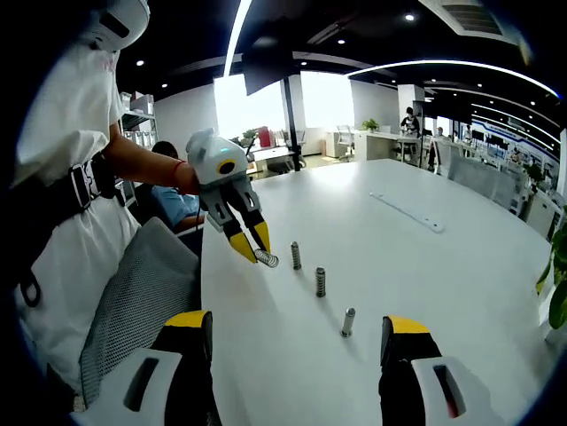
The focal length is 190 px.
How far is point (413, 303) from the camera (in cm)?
24.7
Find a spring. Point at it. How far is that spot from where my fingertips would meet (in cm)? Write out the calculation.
Where the fingertips would meet: pixel (297, 313), depth ≈ 12.5 cm
Spring: pixel (267, 257), depth ≈ 25.0 cm
Ahead = object depth - fingertip depth = 25.0 - 12.5 = 12.5 cm
Right of the fingertips ≈ -3.8 cm
Down from the fingertips ≈ -2.1 cm
Total distance = √(ahead² + right² + down²) = √(12.5² + (-3.8)² + (-2.1)²) = 13.2 cm
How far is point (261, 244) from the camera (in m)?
0.27
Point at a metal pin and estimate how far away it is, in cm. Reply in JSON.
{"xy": [349, 315], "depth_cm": 19.9}
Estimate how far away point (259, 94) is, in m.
3.49
